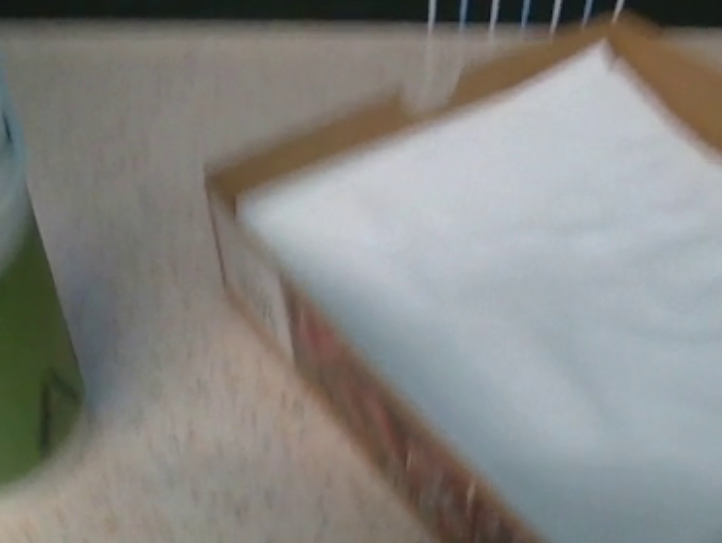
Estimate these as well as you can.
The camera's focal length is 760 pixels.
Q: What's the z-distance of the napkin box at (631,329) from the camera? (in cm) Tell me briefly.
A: Measured from the camera, the napkin box at (631,329) is 26.0 centimeters away.
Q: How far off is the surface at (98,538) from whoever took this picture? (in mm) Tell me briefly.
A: In camera coordinates, the surface at (98,538) has a depth of 230 millimeters.
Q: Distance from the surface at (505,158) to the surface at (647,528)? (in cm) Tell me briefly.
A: The surface at (647,528) and the surface at (505,158) are 16.6 centimeters apart.
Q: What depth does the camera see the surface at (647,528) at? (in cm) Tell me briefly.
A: The range from the camera to the surface at (647,528) is 20.5 centimeters.
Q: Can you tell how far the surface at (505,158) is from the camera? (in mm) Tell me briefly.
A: The distance from the camera to the surface at (505,158) is 319 millimeters.
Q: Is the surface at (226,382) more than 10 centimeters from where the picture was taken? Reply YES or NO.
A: YES
